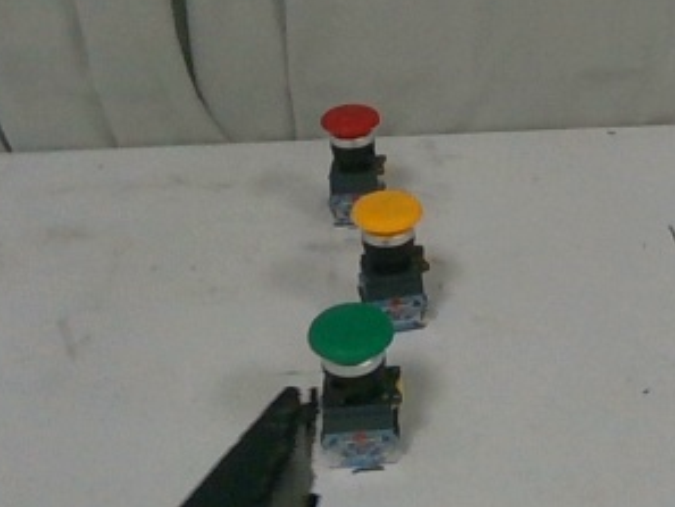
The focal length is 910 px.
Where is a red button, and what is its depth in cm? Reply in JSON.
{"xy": [351, 123], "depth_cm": 57.7}
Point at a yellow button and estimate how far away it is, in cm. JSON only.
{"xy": [389, 210], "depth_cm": 48.7}
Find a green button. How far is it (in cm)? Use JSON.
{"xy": [351, 335], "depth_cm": 39.5}
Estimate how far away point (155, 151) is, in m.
0.702
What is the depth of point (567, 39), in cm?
66.2
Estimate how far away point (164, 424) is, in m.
0.459
